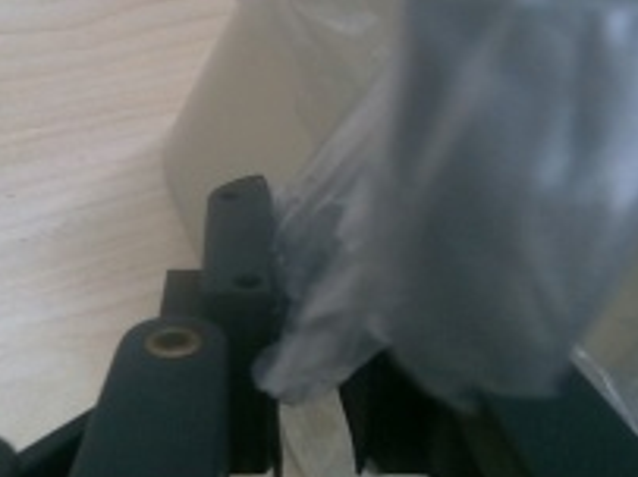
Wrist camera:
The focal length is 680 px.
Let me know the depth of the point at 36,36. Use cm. The camera is 21.1cm from the point at 36,36.
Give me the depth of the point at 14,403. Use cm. 16.6cm or so.
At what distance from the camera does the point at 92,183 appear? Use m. Its depth is about 0.201m.
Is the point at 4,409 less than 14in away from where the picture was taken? Yep.
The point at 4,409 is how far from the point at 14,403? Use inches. They're about 0.1in apart.
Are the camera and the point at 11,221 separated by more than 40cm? Nope.
